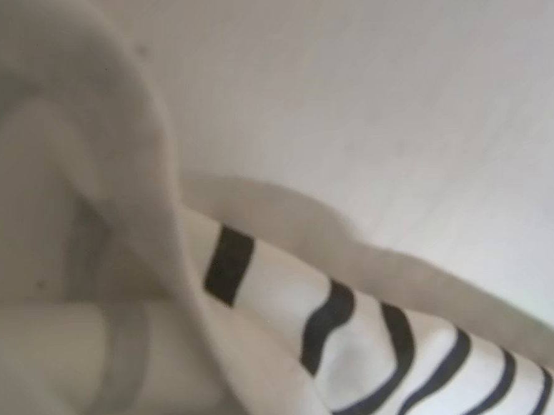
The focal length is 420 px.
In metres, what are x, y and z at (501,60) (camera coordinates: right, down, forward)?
(0.034, -0.021, 0.066)

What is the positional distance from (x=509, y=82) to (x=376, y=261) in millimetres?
34

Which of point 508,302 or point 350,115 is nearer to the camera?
point 350,115

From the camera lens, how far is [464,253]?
82 mm

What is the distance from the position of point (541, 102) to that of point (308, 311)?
52 millimetres

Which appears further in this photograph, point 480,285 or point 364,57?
point 480,285

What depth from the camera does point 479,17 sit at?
6.2 centimetres

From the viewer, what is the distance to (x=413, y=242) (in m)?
0.076

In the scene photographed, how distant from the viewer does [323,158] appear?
0.202ft

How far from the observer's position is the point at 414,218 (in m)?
0.074

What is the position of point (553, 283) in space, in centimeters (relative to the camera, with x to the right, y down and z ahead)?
(6.5, 1.7, 9.7)

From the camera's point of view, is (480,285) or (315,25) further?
(480,285)

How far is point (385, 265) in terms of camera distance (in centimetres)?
7.6

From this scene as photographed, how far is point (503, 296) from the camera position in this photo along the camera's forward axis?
93mm

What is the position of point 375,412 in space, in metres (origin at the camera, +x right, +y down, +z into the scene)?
(0.023, 0.045, 0.092)

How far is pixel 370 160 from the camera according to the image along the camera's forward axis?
2.56 inches

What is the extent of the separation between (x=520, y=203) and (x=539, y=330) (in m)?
0.044

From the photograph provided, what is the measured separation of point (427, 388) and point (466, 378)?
0.037 feet

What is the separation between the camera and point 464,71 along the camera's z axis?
64 mm
